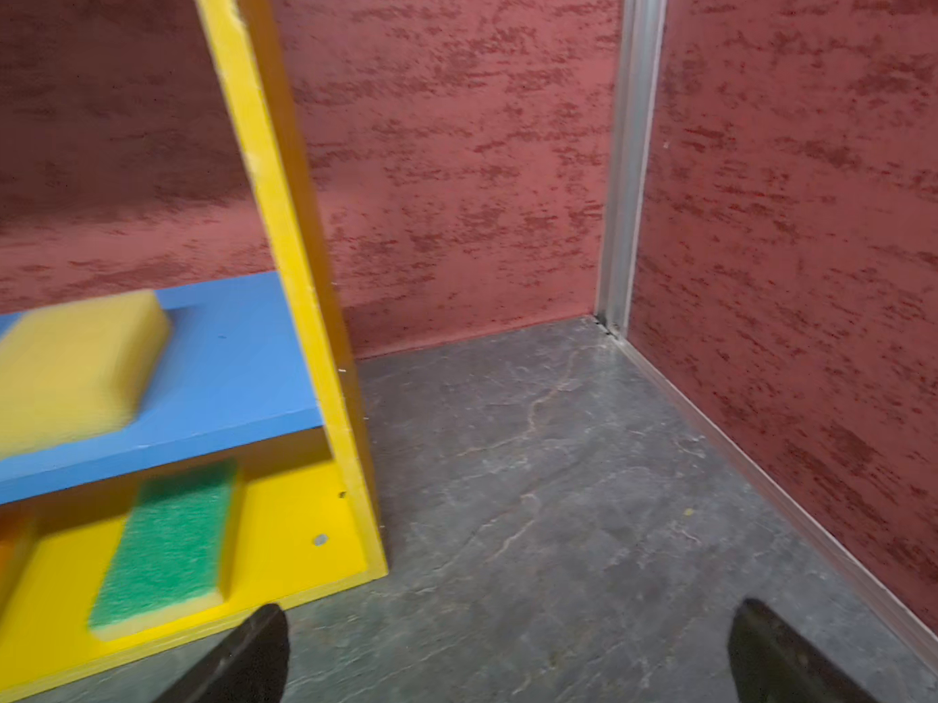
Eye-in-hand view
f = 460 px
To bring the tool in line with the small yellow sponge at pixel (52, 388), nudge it left.
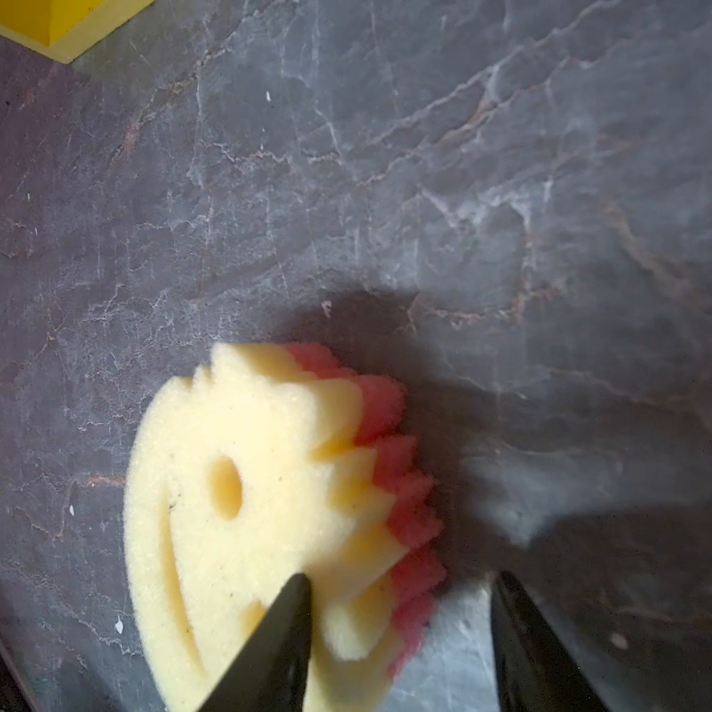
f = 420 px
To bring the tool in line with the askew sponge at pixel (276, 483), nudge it left.
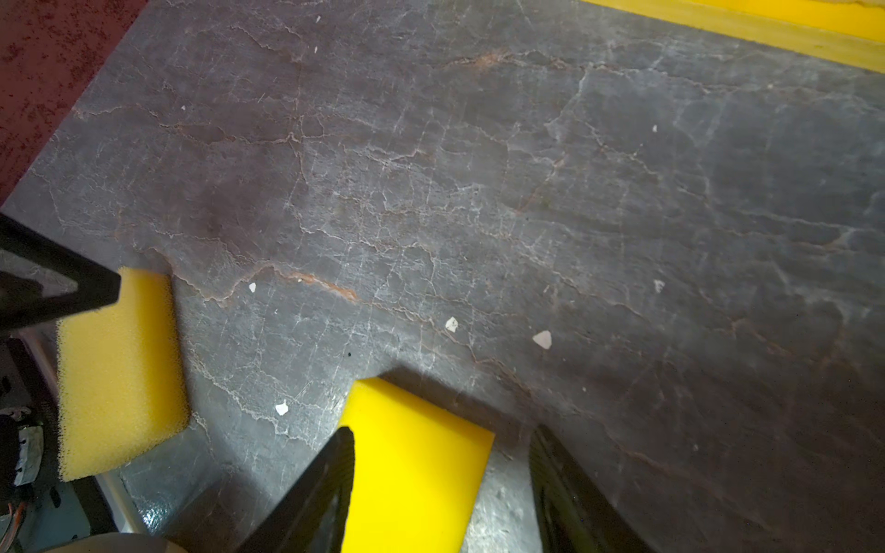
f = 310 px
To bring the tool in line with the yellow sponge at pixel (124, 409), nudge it left.
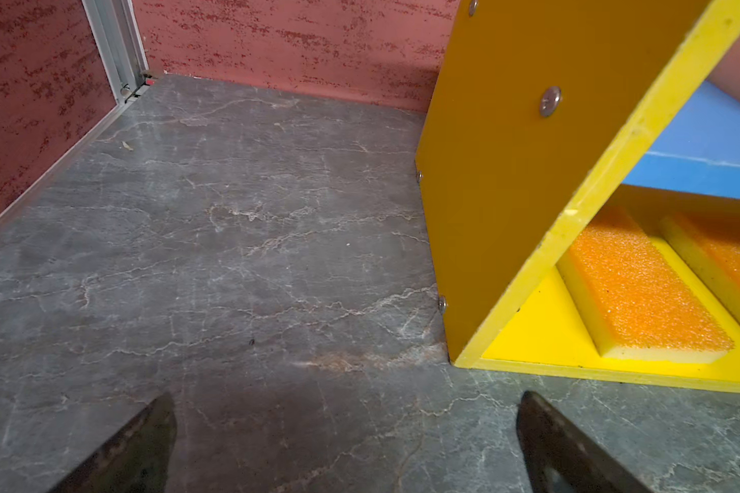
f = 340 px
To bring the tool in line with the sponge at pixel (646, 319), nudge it right.
